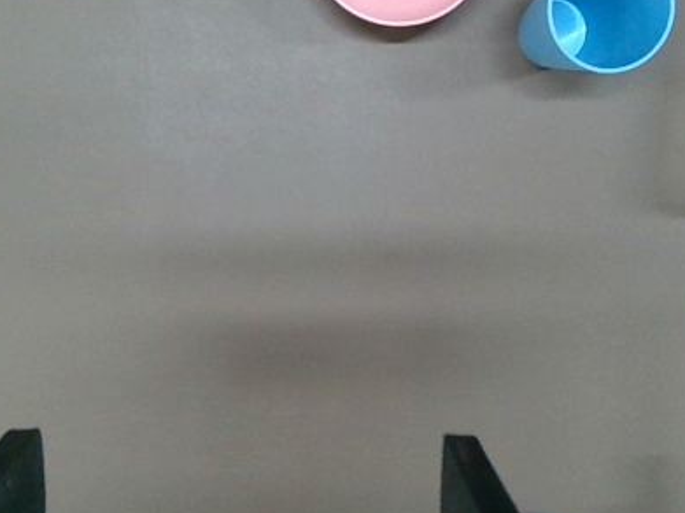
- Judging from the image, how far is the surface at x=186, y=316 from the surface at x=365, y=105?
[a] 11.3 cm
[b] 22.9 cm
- b
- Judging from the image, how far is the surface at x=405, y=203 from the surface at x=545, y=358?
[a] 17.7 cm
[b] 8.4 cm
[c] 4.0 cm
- a
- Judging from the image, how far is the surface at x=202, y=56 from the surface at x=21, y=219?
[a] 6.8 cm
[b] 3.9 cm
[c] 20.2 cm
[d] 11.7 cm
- c
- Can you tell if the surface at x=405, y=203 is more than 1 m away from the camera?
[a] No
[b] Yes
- a
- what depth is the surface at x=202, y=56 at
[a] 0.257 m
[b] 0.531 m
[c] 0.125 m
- b
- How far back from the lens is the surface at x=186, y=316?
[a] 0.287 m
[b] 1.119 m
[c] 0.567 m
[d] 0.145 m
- c
